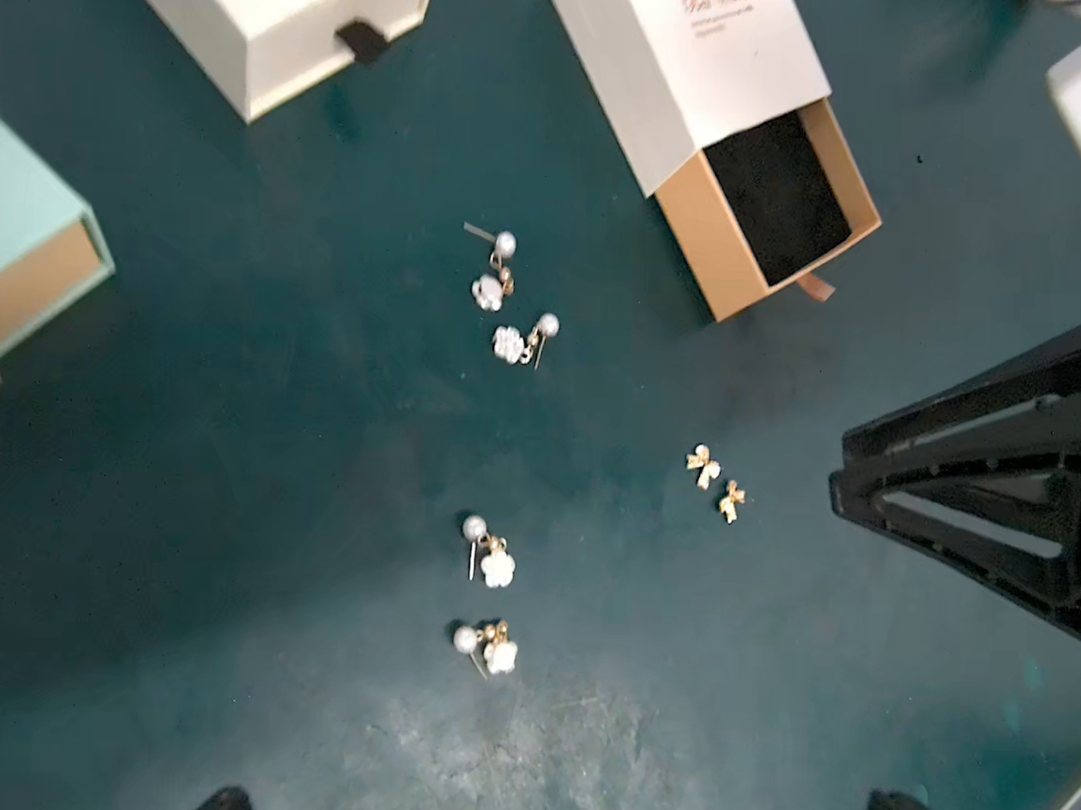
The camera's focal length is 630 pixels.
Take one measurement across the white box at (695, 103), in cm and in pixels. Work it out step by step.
Actual size ≈ 9.3 cm
Edges: (619, 139), (812, 48)
Size in the image = √((812 − 619)² + (139 − 48)²) = 213 px
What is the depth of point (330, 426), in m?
0.196
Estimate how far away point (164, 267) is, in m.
0.181
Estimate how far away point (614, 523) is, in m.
0.238
